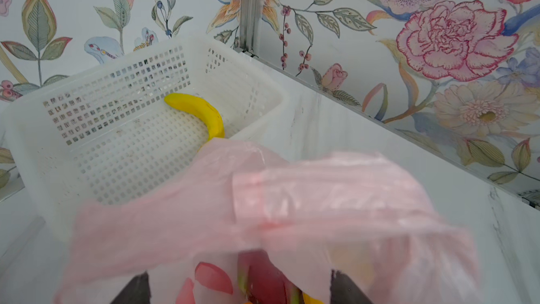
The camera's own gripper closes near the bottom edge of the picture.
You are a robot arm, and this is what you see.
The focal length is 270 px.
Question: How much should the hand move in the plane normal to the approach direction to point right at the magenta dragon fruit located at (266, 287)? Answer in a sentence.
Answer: It's 1.1 in right and 6.9 in down.

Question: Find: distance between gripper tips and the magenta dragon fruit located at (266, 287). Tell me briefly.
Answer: 8.6 in, roughly.

